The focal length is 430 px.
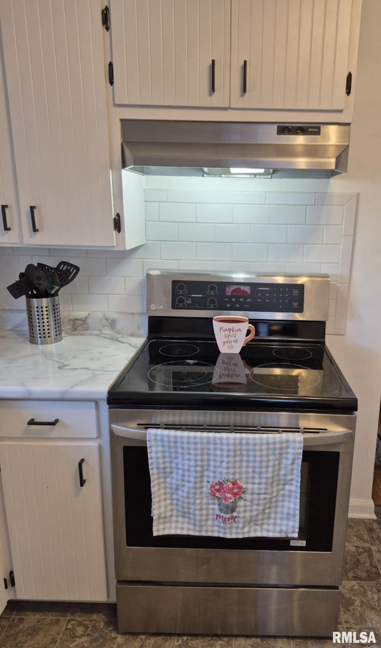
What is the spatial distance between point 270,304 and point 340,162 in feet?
2.00

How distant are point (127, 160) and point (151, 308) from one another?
0.62 metres

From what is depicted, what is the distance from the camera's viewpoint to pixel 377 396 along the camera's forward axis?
197 cm

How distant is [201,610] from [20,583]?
2.11ft

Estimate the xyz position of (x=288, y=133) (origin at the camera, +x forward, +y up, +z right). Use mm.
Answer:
(1434, 634, 325)

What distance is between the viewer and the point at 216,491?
4.29 feet

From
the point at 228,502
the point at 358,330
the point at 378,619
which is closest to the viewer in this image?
the point at 228,502

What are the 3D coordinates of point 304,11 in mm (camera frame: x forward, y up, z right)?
(1354, 981, 357)

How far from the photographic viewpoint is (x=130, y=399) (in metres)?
1.31

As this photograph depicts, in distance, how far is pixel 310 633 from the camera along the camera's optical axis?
1502 mm

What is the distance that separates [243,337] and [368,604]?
3.67 feet

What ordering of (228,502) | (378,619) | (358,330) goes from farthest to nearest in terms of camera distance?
(358,330) > (378,619) > (228,502)

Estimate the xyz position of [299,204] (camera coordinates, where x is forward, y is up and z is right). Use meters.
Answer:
(1.80, 0.50, 0.45)

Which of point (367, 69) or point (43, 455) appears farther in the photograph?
point (367, 69)

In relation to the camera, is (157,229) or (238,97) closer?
(238,97)

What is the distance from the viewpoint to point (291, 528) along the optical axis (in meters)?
1.31

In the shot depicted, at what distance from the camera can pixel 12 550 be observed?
150cm

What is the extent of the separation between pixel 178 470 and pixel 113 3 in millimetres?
1473

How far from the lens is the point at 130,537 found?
55.8 inches

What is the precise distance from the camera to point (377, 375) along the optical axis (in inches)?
76.9

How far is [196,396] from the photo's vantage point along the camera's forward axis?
1.30 meters

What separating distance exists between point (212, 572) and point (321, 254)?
129 centimetres

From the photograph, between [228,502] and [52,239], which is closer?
[228,502]
